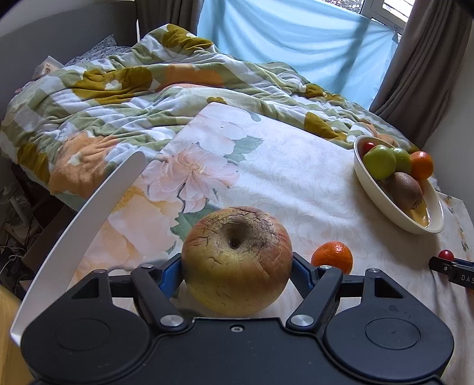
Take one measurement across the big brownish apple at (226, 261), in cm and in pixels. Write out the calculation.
Actual span ≈ 6.2 cm
Endpoints: (181, 261), (292, 261)
Apparent span = 292 − 181 = 111 px
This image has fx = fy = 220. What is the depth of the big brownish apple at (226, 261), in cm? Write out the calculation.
Depth = focal length × actual span ÷ apparent span = 220 × 6.2 ÷ 111 = 12.3 cm
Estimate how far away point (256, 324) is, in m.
0.061
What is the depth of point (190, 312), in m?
0.143
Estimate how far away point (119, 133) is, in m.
0.541
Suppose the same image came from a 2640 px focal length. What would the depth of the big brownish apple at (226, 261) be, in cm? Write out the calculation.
Depth = focal length × actual span ÷ apparent span = 2640 × 6.2 ÷ 111 = 147.5 cm
